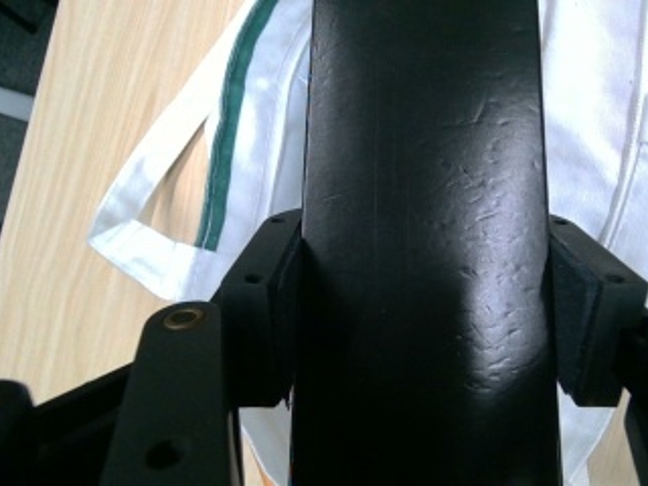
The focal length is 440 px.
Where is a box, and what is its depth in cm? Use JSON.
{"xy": [424, 183], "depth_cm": 9.3}
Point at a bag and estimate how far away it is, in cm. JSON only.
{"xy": [614, 112], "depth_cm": 21.6}
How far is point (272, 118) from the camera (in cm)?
20.9
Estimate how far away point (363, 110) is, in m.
0.096
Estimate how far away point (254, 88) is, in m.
0.203
